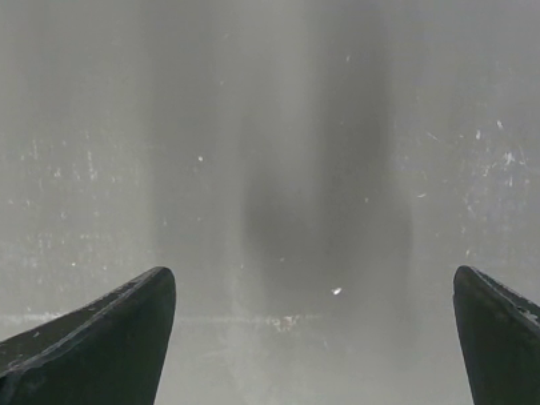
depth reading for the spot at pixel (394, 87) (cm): 16.8
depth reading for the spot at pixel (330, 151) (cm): 17.5
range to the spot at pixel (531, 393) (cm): 9.1
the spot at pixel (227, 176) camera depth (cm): 18.0
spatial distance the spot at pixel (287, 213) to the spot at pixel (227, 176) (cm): 2.4
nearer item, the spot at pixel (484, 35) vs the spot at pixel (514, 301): spot at pixel (514, 301)
